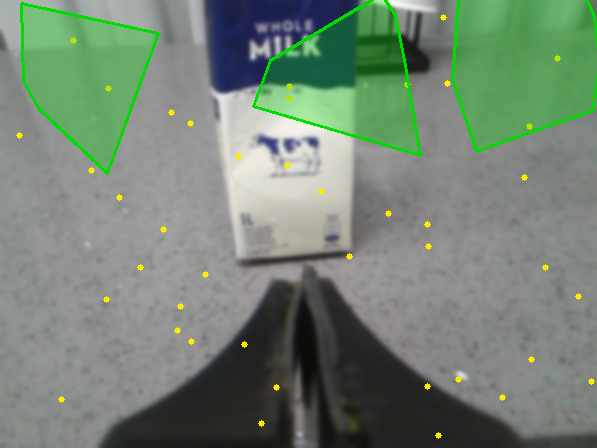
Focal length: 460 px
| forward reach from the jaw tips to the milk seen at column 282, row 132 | 15.1 centimeters |
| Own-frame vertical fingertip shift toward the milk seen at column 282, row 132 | Up |
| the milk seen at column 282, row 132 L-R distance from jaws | Left 0.7 centimeters |
